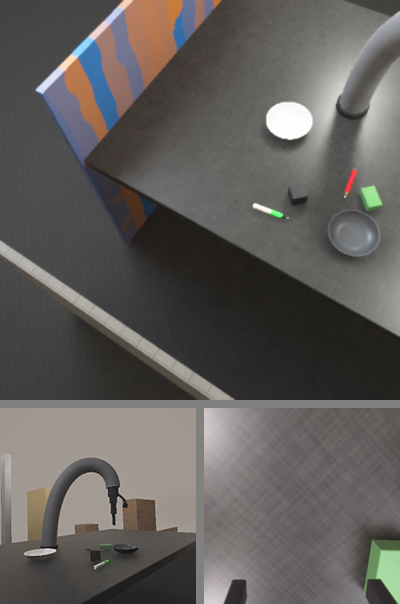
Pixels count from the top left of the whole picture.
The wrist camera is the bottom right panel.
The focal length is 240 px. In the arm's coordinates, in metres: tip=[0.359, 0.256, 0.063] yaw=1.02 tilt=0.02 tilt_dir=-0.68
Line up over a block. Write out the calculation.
Block: pixel (394, 567)
Going straight down, the gripper lands at: (295, 512)
Error right in the picture ≈ 0.084 m
Error up in the picture ≈ -0.042 m
Picture right, in the arm's axes = (cos(yaw), sin(yaw)) = (cos(1.02), sin(1.02)) = (0.523, 0.852)
Picture up, in the arm's axes = (-sin(yaw), cos(yaw)) = (-0.852, 0.523)
Move = error right · picture right + error up · picture up = 0.084 · (0.523, 0.852) + (-0.042) · (-0.852, 0.523) = (0.080, 0.050) m
Goal = tip + move = (0.359, 0.256) + (0.080, 0.050) = (0.439, 0.306) m
Length of the move = √(0.080² + 0.050²) = 0.094 m
Already lined up (within 0.02 m)? 0.094 ≥ 0.02, so no
